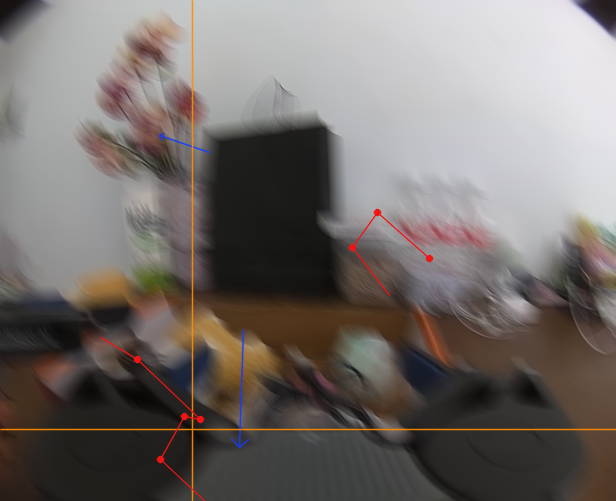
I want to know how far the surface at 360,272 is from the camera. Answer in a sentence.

I'd say 499 millimetres.

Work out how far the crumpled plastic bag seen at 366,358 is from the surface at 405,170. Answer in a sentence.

It's about 442 millimetres.

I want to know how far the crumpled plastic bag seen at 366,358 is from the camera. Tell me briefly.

Somewhere near 241 millimetres.

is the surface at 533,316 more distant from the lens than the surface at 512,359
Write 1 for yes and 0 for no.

1

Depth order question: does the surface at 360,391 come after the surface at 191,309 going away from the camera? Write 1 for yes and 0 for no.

0

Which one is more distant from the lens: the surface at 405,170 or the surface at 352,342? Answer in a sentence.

The surface at 405,170, it's more distant.

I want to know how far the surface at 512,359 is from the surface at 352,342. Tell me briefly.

About 237 millimetres apart.

